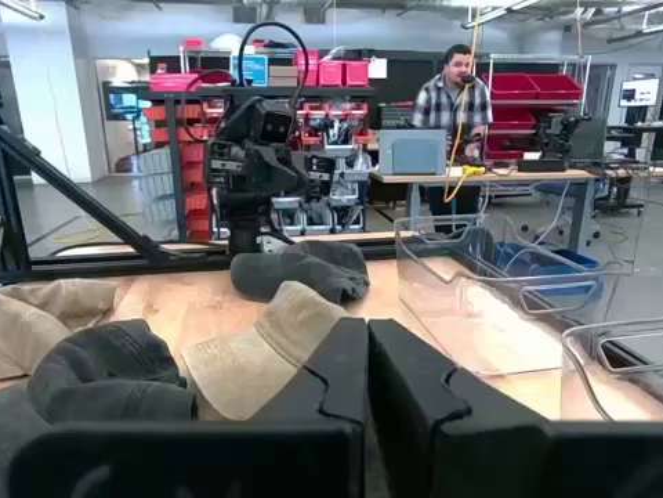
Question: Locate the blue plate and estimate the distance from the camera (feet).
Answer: Not in frame

